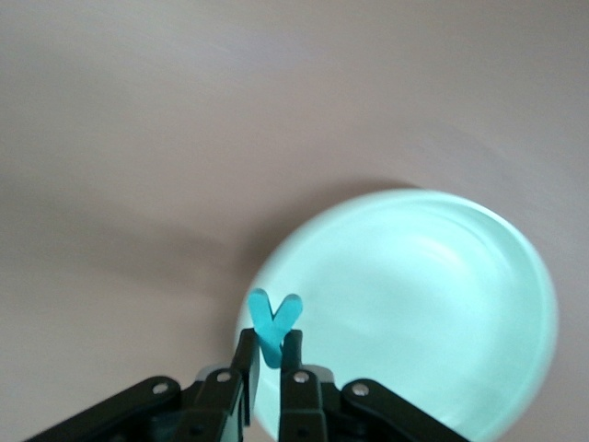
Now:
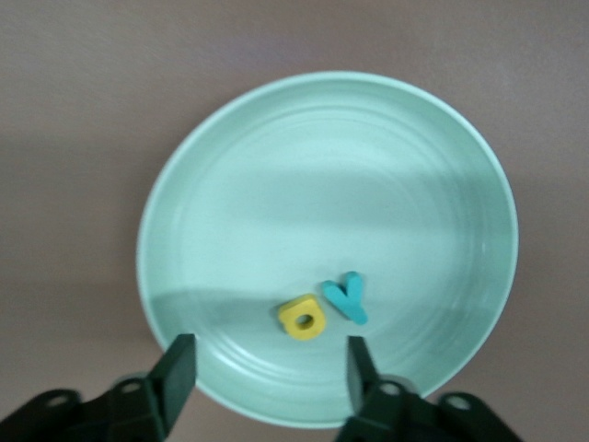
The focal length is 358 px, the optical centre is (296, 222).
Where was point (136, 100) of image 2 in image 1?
[307, 153]
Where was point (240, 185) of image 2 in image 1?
[356, 250]
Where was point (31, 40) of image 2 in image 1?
[252, 77]
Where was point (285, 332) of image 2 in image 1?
hidden
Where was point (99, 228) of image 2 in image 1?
[223, 239]
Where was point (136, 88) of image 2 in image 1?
[311, 144]
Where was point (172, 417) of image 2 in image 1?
on the gripper
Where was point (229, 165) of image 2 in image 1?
[357, 232]
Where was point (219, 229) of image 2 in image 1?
[323, 278]
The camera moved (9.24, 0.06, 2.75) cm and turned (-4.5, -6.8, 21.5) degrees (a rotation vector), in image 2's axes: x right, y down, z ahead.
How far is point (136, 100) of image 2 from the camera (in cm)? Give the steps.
Same point in image 1: (307, 153)
Lens distortion: small
With the camera's turn undone = (307, 153) rotated by (4.5, 6.8, -21.5) degrees = (317, 116)
Shift in x = 317 - 136 = 181 px
Pixels from centre = 317 - 296 = 21 px
Depth = (focal length * move right - pixels from centre * move ahead) / shift = (358 * 9.24 - 21 * 2.75) / 181 = (3307.92 - 57.75) / 181 = 3250.17 / 181 = 18.0 cm
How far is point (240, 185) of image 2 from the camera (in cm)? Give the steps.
Same point in image 1: (356, 250)
Lens distortion: small
With the camera's turn undone = (356, 250) rotated by (4.5, 6.8, -21.5) degrees = (401, 190)
Shift in x = 401 - 240 = 161 px
Pixels from centre = 401 - 296 = 105 px
Depth = (focal length * move right - pixels from centre * move ahead) / shift = (358 * 9.24 - 105 * 2.75) / 161 = (3307.92 - 288.75) / 161 = 3019.17 / 161 = 18.8 cm
